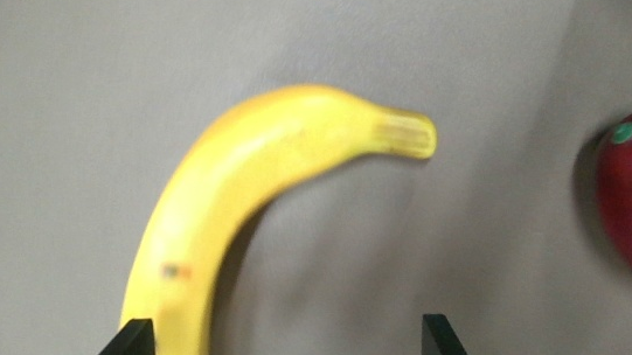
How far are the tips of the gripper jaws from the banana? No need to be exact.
7 centimetres
